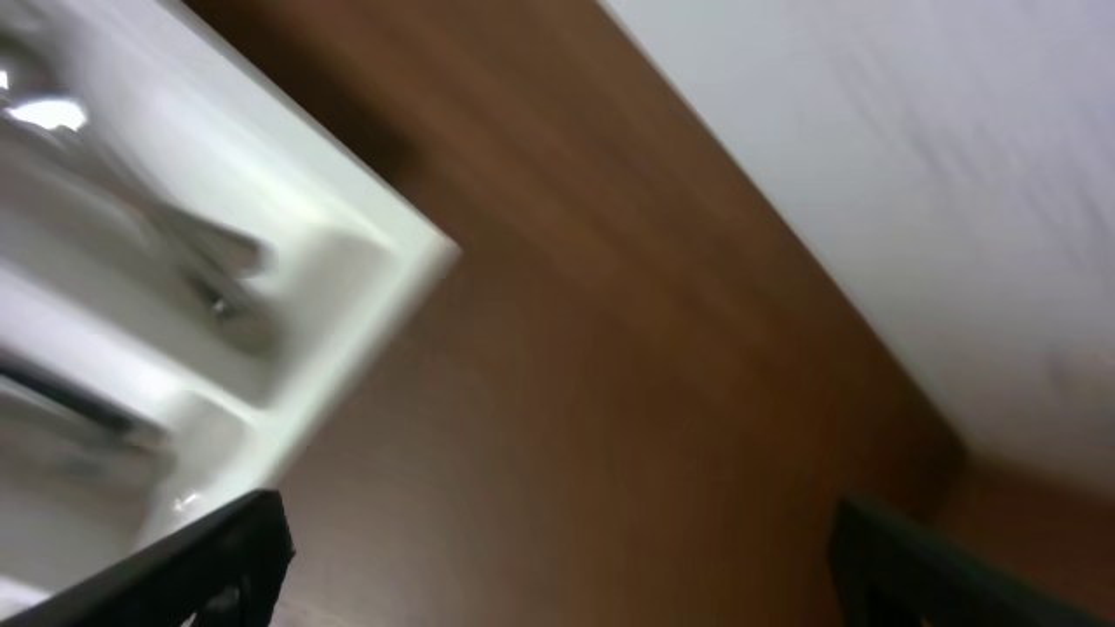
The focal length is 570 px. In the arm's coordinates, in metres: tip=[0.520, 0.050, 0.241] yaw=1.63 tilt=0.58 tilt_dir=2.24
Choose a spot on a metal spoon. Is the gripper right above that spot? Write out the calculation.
Metal spoon: pixel (32, 87)
Going straight down, the gripper lands at: (359, 344)
Offset right in the picture: about -0.124 m
Offset up in the picture: about 0.113 m
Picture right, in the arm's axes = (cos(yaw), sin(yaw)) = (cos(1.63), sin(1.63)) = (-0.059, 0.998)
Picture up, in the arm's axes = (-sin(yaw), cos(yaw)) = (-0.998, -0.059)
Move = offset right * picture right + offset up * picture up = -0.124 * (-0.059, 0.998) + 0.113 * (-0.998, -0.059) = (-0.105, -0.130) m
New position = tip + move = (0.520, 0.050) + (-0.105, -0.130) = (0.415, -0.080) m
Distance to move = sqrt((-0.105)^2 + (-0.130)^2) = 0.167 m
Lined up (within 0.02 m)? 0.167 >= 0.02, so no
